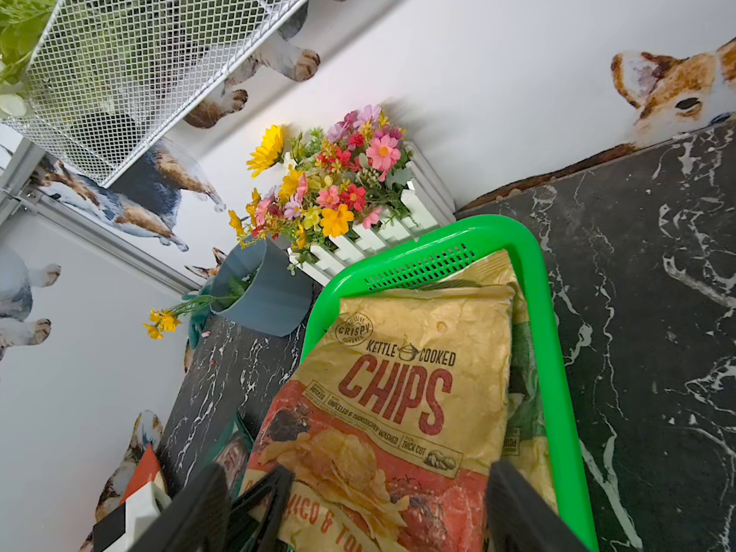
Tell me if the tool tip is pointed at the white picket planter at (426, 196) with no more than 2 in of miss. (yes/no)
No
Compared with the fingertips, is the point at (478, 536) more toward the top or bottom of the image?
The point at (478, 536) is closer to the bottom edge than the fingertips.
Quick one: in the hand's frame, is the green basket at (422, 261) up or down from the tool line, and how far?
The gripper's vertical error to the green basket at (422, 261), expressed in its own frame, is 10.2 cm down.
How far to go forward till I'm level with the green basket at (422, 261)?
I'd say 31.4 cm.
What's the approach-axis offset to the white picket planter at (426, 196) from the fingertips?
The white picket planter at (426, 196): 38.1 cm.
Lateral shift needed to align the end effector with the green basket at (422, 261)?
Looks like 6.7 cm right.
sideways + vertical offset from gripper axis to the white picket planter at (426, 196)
The gripper should go 7.7 cm right and 5.4 cm down.
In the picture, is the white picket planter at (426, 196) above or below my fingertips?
In the picture, the white picket planter at (426, 196) is above the fingertips.
